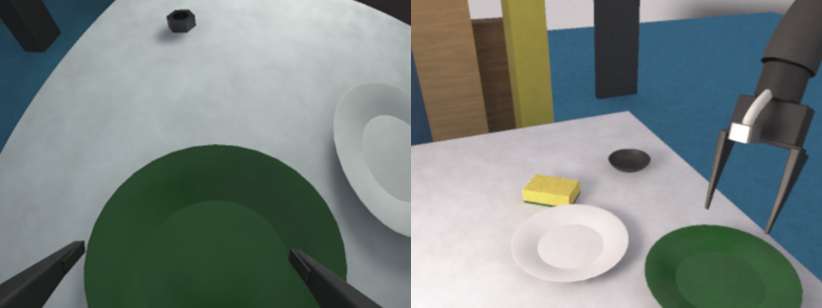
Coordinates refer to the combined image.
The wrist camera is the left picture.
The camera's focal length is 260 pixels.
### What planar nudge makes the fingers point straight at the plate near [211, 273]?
2.0 centimeters right and 7.3 centimeters down

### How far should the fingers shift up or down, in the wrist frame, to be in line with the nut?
22.0 centimeters up

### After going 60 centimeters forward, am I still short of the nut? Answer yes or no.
No

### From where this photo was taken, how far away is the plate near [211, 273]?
About 23.5 centimeters

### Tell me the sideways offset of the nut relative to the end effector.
1.1 centimeters left

